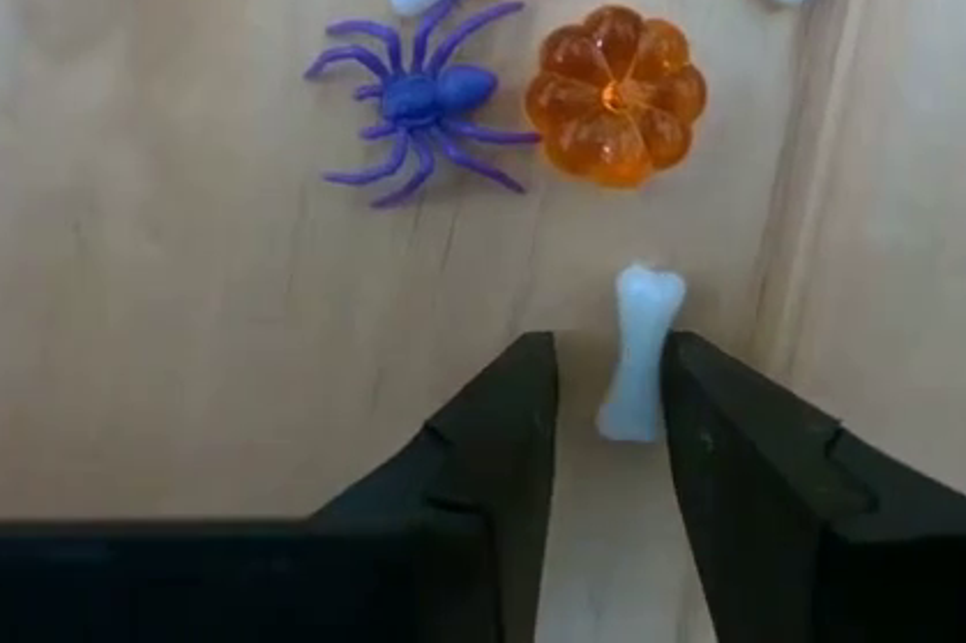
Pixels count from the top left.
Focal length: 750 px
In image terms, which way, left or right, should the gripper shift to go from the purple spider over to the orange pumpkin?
right
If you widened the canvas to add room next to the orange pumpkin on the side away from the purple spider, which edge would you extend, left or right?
right
